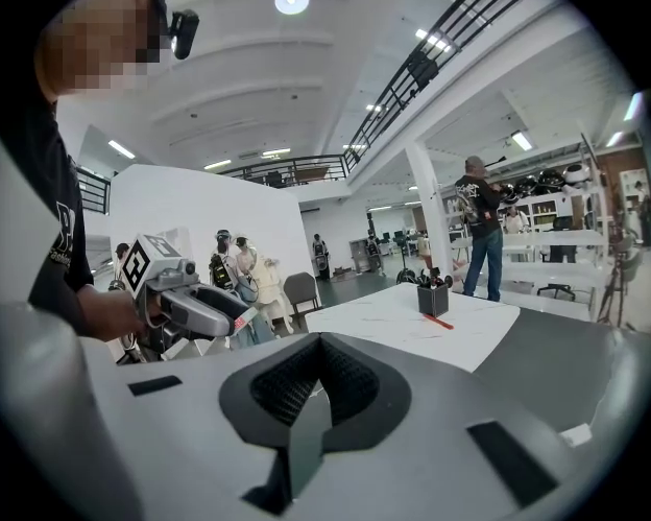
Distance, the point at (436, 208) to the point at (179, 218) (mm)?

I get 3923 mm.

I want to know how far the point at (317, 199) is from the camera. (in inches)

Depth: 160.0 in.

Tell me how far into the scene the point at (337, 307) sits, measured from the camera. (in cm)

I'd estimate 88.1 cm.

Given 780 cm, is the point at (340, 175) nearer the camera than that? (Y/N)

Y

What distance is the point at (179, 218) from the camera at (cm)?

It's roughly 192.6 cm from the lens.

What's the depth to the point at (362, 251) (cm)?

Somewhere near 488.8 cm.

